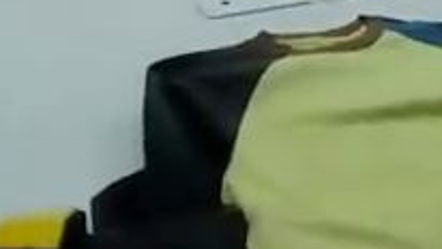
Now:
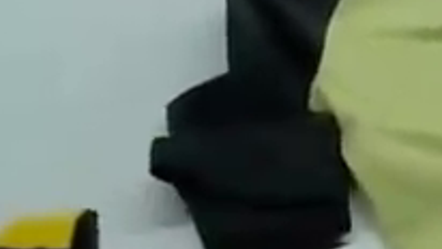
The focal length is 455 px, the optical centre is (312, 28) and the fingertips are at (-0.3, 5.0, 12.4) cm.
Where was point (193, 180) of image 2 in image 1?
out of view
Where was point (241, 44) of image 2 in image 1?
[156, 139]
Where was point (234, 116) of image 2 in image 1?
[148, 212]
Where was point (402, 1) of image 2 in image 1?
[318, 84]
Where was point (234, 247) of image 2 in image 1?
out of view
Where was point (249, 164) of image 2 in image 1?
out of view
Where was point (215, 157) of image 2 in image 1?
out of view
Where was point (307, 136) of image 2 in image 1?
[215, 230]
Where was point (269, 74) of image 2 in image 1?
[182, 168]
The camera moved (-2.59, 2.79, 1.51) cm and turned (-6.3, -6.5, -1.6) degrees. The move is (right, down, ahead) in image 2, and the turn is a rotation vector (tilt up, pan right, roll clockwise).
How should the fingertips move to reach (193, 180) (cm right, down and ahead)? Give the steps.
Match in image 1: out of view, so can't triangulate
Estimated depth ≈ 19.4 cm
Right of the camera ≈ -5.4 cm
Down from the camera ≈ 6.9 cm
From the fingertips = (right, down, depth) - fingertips = (-5.4, 6.9, 19.4) - (-0.3, 5.0, 12.4) = (-5.1, 1.9, 7.0) cm
Between the fingers? no
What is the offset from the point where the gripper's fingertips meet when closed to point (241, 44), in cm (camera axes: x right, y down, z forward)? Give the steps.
Match in image 1: (156, 139)
Lens distortion: too large to triangulate
Estimated depth ≈ 27.4 cm
Right of the camera = (x - centre x) × depth / focal length = (241 - 312) × 27.4 / 455 = -4.3 cm
Down from the camera = (y - centre y) × depth / focal length = (44 - 28) × 27.4 / 455 = 1.0 cm
From the fingertips = (right, down, depth) - fingertips = (-4.3, 1.0, 27.4) - (-0.3, 5.0, 12.4) = (-4.0, -4.0, 15.0) cm
Between the fingers? no
